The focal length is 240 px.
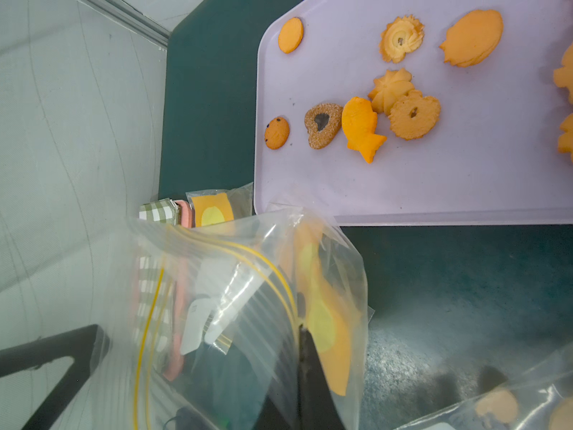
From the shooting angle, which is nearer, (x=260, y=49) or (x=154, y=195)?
(x=260, y=49)

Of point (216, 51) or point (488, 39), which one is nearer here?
point (488, 39)

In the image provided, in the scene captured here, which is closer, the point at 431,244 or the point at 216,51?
the point at 431,244

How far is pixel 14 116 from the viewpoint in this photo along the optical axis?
17.63 inches

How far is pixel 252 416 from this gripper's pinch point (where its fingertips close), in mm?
33

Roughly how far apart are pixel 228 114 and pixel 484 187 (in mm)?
374

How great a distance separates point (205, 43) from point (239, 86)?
17.6 centimetres

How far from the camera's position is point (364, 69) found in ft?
0.847

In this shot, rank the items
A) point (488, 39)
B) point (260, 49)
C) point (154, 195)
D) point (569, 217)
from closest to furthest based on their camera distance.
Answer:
point (569, 217), point (488, 39), point (260, 49), point (154, 195)

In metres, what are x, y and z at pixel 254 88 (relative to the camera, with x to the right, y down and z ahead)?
(-0.049, -0.185, 0.376)

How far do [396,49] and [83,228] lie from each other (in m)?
0.622

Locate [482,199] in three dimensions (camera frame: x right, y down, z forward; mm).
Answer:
(155, -11, 184)

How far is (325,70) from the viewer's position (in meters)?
0.290

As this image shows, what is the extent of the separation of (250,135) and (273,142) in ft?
0.199

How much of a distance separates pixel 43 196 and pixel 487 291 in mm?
680

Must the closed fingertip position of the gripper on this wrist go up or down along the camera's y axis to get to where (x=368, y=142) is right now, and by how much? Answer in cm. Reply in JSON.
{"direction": "up", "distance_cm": 11.6}

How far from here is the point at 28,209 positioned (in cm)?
45.6

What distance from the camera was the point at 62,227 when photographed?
1.605ft

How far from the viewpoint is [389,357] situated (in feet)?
0.730

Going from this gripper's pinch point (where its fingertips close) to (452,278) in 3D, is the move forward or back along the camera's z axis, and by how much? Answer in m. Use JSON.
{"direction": "forward", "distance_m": 0.099}

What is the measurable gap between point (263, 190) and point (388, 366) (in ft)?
0.785

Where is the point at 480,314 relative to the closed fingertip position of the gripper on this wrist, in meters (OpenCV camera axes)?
(0.145, 0.023, 0.086)

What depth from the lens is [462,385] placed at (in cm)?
18.6

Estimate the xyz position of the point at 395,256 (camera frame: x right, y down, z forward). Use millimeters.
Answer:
(103, 36, 225)

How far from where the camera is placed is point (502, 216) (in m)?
0.176

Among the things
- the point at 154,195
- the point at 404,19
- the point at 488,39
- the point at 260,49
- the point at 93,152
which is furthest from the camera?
the point at 154,195

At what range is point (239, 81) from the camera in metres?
0.404
